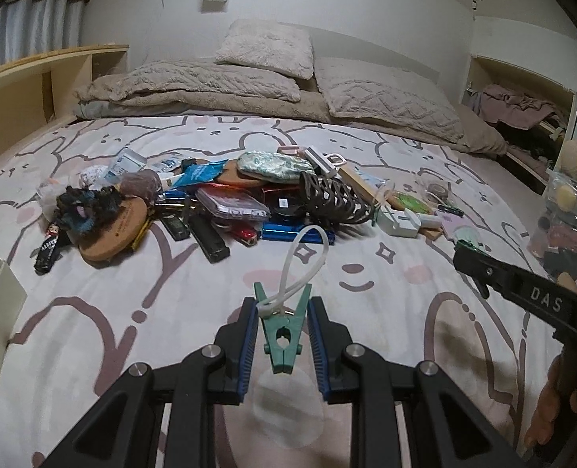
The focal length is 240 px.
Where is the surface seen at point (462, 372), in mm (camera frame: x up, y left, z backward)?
(-122, -159, -152)

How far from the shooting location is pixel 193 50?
870mm

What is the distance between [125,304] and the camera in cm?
17.2

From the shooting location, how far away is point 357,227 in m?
0.31

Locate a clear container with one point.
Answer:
(565, 225)

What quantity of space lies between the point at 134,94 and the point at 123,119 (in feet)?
0.36

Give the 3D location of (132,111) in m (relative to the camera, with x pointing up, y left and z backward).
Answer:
(0.416, 0.514, -0.617)

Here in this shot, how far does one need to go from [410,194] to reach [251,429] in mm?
452

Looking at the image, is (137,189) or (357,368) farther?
(137,189)

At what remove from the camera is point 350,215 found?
0.28 m

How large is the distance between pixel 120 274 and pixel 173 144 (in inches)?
14.63

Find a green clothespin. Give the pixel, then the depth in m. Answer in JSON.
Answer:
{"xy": [282, 334], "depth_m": 0.108}

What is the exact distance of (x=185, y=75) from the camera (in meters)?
0.64

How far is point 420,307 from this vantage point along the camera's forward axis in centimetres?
21.0

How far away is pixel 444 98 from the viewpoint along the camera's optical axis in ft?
2.80

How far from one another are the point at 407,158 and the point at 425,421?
67.8 cm

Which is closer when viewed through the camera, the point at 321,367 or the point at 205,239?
the point at 321,367

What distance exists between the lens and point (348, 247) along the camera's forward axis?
0.27 m

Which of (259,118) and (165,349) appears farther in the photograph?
(259,118)
